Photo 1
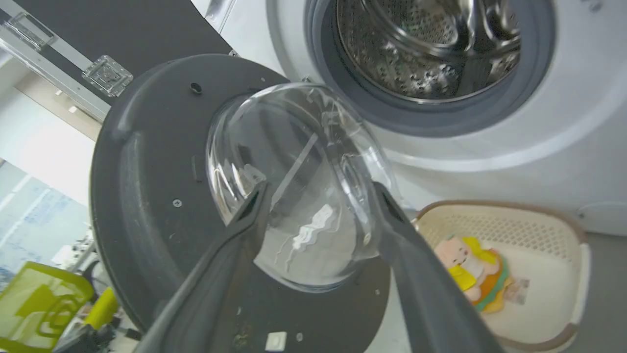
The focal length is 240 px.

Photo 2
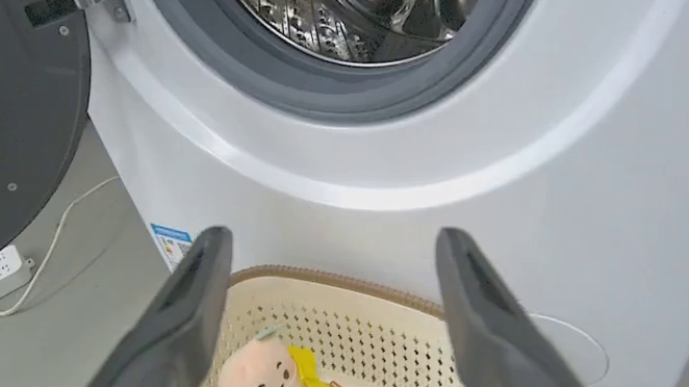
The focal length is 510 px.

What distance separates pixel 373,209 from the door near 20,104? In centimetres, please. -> 32.1
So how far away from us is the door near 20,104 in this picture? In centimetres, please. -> 43.0
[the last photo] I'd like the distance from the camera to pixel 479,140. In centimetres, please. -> 39.3
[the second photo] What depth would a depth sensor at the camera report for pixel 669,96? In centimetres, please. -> 30.3
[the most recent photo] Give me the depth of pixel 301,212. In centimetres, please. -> 50.5
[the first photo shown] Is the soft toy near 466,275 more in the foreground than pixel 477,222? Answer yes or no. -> Yes
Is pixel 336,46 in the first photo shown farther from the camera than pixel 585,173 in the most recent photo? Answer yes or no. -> Yes
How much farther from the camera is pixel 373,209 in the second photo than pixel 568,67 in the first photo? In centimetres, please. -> 20.7
